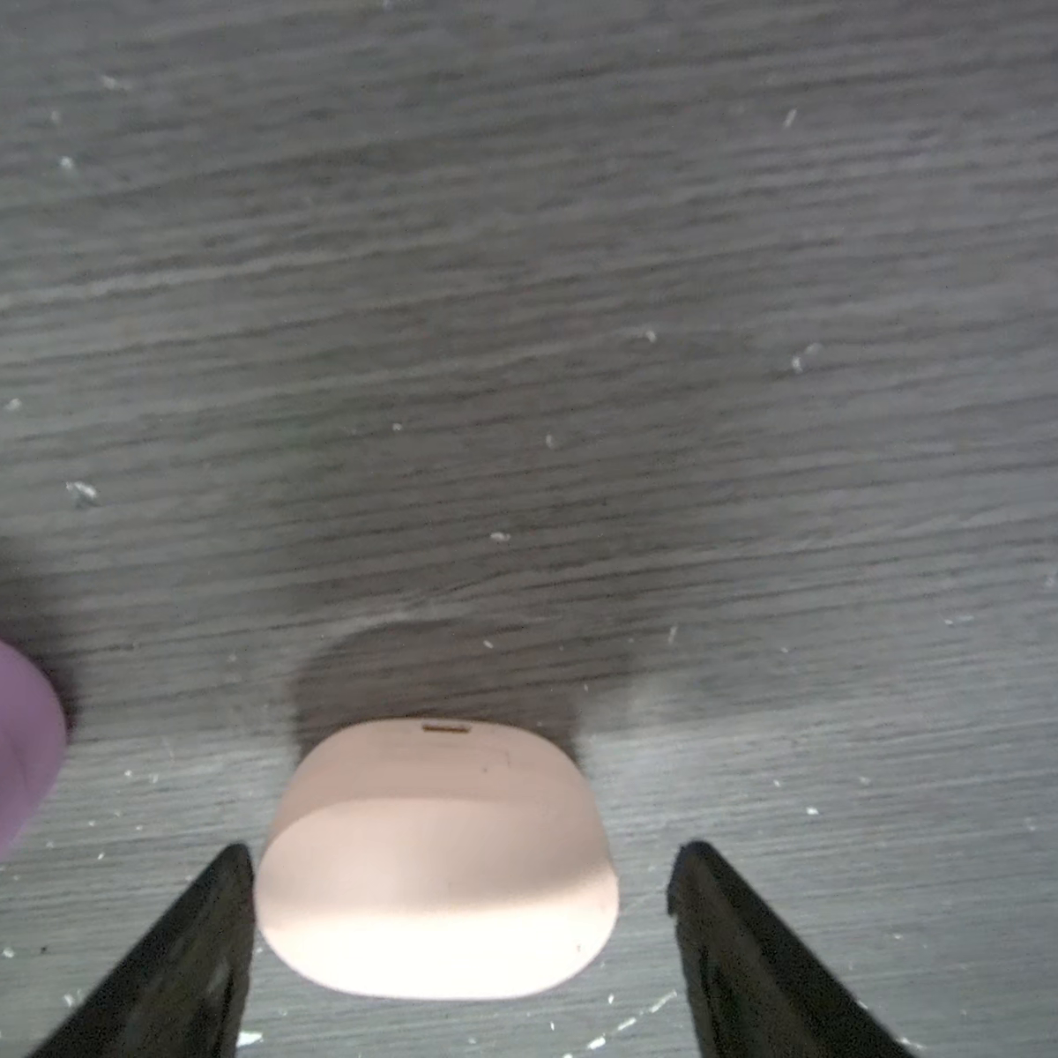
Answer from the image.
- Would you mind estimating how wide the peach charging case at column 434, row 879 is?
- approx. 5.5 cm
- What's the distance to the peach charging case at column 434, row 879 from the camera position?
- approx. 9.2 cm
